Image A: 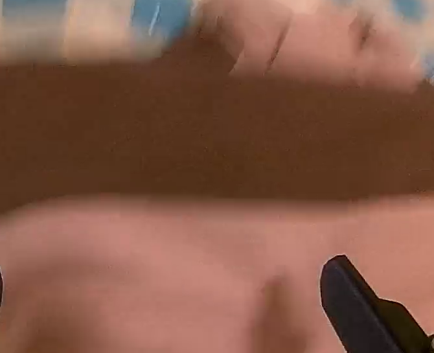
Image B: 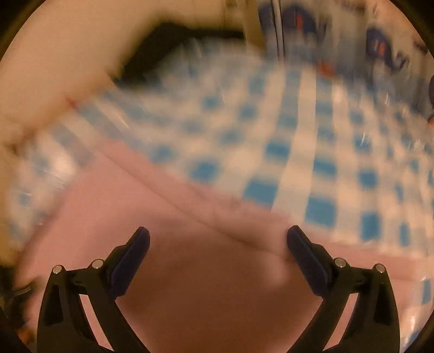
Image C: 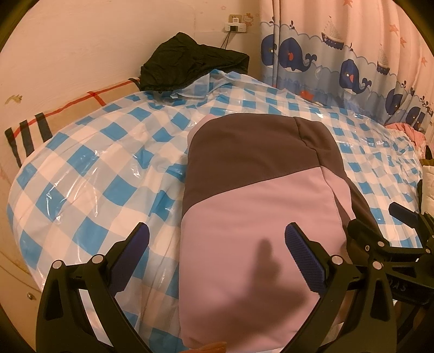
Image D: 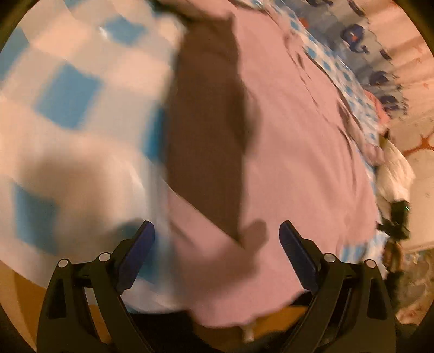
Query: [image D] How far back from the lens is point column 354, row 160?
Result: 27.8cm, roughly.
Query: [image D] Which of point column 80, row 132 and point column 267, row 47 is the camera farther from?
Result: Point column 267, row 47 is more distant.
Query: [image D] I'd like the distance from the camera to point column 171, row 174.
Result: Point column 171, row 174 sits about 11.5cm away.
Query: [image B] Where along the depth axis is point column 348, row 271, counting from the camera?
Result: Its depth is about 5.7cm.
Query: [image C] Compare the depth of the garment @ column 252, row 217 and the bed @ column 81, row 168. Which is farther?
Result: The bed lies farther out.
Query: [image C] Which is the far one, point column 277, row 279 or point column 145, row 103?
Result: I think point column 145, row 103.
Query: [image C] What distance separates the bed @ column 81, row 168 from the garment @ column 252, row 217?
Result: I'd say 33.4cm.
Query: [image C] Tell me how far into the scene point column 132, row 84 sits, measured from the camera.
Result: 55.6cm from the camera.
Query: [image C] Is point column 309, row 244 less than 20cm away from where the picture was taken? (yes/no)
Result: yes
